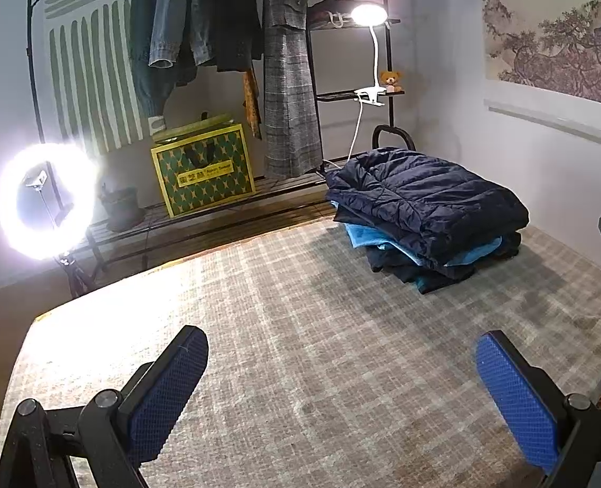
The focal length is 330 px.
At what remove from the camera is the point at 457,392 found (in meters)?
0.323

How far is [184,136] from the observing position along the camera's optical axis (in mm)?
1116

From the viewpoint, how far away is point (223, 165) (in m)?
1.121

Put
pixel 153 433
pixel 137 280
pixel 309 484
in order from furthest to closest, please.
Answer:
1. pixel 137 280
2. pixel 309 484
3. pixel 153 433

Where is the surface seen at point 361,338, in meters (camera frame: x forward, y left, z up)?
(0.433, -0.083, -0.132)

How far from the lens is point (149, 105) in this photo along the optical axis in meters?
0.822

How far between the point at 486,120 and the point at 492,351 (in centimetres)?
143.2

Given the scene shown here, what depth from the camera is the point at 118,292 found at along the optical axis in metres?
0.628

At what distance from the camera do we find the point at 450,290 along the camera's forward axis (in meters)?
0.483

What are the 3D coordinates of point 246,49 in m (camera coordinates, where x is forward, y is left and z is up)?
(0.826, 0.175, 0.569)

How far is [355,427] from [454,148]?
1524 millimetres

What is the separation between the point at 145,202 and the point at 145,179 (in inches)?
3.72

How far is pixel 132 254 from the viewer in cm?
138.8

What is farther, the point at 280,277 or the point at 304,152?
the point at 304,152

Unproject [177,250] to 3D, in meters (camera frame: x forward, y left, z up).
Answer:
(1.381, 0.553, -0.030)

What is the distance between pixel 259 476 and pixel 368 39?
5.849 feet

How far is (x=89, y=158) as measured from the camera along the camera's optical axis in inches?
39.03

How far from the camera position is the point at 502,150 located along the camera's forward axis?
45.33 inches

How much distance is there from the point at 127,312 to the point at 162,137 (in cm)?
75.2

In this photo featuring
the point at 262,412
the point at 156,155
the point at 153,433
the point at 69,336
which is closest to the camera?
the point at 153,433

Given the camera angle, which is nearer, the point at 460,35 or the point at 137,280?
the point at 137,280

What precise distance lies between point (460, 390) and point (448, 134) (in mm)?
1482

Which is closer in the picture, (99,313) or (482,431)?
(482,431)
